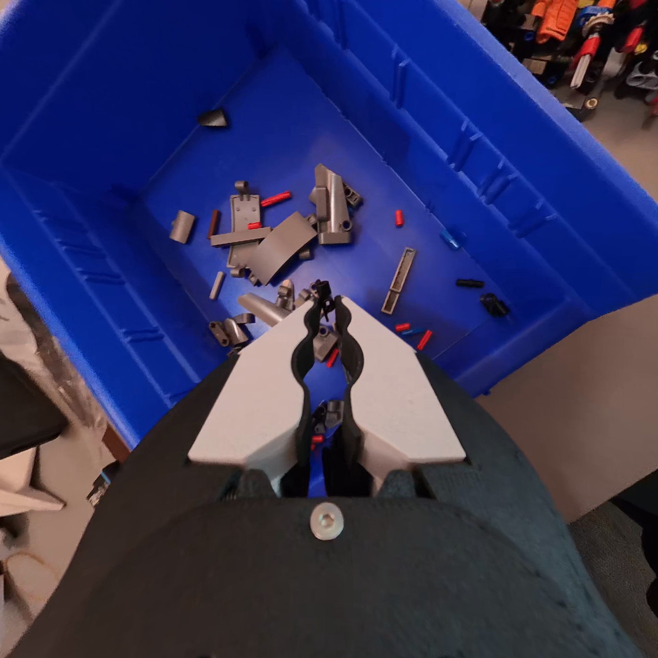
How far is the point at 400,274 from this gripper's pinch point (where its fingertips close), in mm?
71

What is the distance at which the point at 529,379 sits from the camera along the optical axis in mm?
187

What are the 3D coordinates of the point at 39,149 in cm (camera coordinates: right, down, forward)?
(-18.4, -11.4, 17.6)

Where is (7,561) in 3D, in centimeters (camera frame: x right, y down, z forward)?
(-33.3, 24.1, 28.6)

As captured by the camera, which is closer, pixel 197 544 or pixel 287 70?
pixel 197 544

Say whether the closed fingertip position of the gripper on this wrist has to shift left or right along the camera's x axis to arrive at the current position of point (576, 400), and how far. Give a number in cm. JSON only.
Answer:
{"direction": "right", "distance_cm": 16.3}

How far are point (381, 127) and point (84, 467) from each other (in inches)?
14.82

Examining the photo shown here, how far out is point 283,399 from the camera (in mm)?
78

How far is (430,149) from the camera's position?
5.83 inches

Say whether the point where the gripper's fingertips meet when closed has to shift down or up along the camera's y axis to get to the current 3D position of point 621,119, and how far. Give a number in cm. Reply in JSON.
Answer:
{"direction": "up", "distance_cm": 11.3}

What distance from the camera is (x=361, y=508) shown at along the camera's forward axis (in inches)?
2.00

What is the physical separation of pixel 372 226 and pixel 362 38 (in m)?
0.10

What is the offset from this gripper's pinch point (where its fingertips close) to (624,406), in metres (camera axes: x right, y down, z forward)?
(0.189, 0.065, 0.025)

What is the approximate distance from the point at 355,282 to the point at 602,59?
19.0cm

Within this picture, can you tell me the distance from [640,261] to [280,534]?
0.462 feet

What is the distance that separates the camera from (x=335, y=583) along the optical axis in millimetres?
42

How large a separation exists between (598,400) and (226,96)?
34.7cm

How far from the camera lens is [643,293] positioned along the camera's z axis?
0.10 m

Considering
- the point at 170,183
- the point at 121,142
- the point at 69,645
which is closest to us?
the point at 69,645

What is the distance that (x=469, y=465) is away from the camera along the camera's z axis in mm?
62

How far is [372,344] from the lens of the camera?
99 millimetres

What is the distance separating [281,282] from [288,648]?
200 mm

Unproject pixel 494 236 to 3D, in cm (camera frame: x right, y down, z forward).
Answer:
(9.2, -5.1, 15.3)

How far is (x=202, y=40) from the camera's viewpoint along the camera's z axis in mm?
183

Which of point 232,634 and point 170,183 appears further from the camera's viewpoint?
point 170,183

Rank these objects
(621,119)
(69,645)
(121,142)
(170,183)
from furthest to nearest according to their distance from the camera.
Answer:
(170,183) → (121,142) → (621,119) → (69,645)

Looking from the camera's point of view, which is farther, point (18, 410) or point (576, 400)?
point (18, 410)
